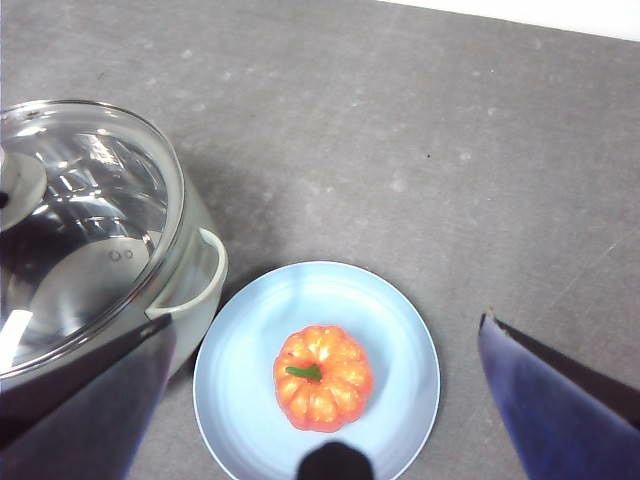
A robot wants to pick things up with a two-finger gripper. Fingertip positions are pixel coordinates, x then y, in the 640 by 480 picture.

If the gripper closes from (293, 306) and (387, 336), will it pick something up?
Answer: No

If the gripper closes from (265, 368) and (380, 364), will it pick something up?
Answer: Yes

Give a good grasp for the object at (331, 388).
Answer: [[266, 393], [378, 362]]

